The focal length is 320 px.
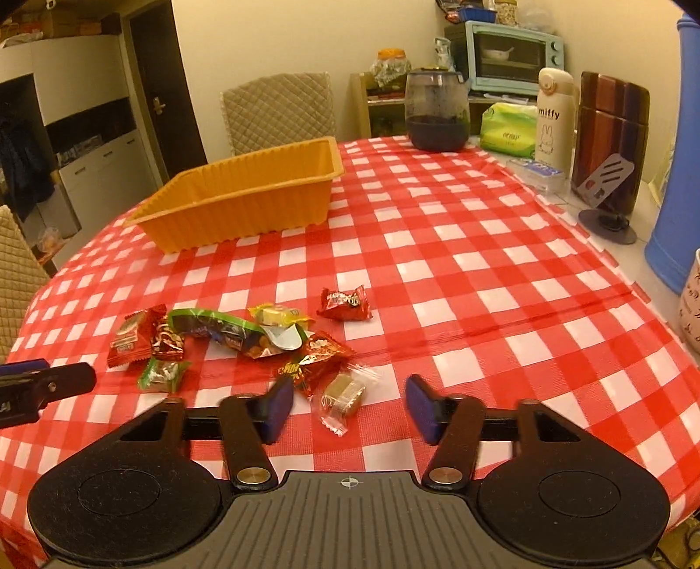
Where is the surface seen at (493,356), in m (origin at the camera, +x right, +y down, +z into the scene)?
(0.098, 0.037, 0.206)

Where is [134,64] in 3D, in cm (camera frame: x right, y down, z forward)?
(-207.1, -229.7, 200.2)

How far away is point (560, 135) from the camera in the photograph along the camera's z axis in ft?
1.299

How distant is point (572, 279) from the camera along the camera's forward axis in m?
0.252

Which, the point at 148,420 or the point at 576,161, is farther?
the point at 576,161

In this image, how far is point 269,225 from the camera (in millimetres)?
367

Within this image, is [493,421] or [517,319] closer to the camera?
[493,421]

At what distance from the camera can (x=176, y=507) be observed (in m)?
0.043

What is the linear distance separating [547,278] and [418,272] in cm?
12.2

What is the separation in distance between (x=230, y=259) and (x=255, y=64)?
130.5 centimetres

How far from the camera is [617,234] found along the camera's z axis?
0.303 m

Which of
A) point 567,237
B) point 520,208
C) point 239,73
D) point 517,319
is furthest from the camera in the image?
point 239,73

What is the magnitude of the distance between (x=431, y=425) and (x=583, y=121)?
0.486 meters

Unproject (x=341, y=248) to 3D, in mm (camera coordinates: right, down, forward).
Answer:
(-7, -55, 332)

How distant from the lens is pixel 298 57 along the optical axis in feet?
3.699

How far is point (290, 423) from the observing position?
189mm

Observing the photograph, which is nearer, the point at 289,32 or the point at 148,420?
the point at 148,420

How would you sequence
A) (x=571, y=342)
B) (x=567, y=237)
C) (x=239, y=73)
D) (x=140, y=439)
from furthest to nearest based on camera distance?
(x=239, y=73) > (x=567, y=237) > (x=571, y=342) > (x=140, y=439)

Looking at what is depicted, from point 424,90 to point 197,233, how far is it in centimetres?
45.8

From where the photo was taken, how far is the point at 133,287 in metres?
0.339

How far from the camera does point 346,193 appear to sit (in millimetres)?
437

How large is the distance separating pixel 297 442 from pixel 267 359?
0.072 metres

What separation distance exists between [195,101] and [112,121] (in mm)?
1834
